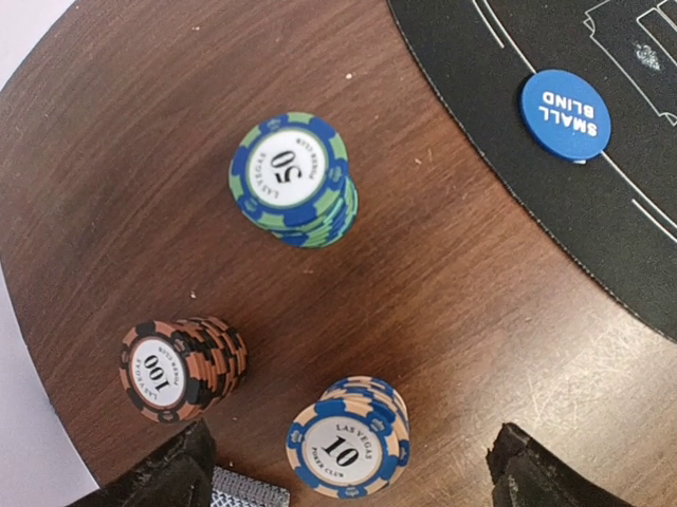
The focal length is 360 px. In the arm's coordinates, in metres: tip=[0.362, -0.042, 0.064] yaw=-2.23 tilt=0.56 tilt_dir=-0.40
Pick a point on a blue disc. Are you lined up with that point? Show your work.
Blue disc: at (565, 113)
Going straight down, the gripper lands at: (360, 427)
Error right in the picture: about 0.093 m
Error up in the picture: about 0.128 m
Picture right, in the arm's axes = (cos(yaw), sin(yaw)) = (cos(-2.23), sin(-2.23)) = (-0.612, -0.790)
Picture up, in the arm's axes = (-sin(yaw), cos(yaw)) = (0.790, -0.612)
Move = error right * picture right + error up * picture up = 0.093 * (-0.612, -0.790) + 0.128 * (0.790, -0.612) = (0.044, -0.152) m
Goal = tip + move = (0.362, -0.042) + (0.044, -0.152) = (0.406, -0.194) m
Length of the move = sqrt(0.044^2 + (-0.152)^2) = 0.158 m
Lined up (within 0.02 m)? 0.158 >= 0.02, so no
